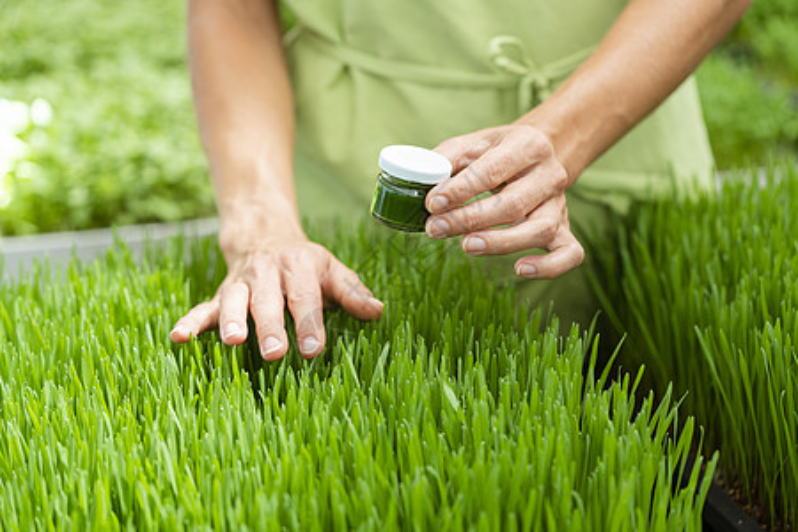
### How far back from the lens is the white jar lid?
83.3 cm

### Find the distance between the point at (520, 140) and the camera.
90.7 cm

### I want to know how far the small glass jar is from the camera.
83.9 cm

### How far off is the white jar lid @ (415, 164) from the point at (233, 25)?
43.3 cm

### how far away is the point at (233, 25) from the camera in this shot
119.9 cm

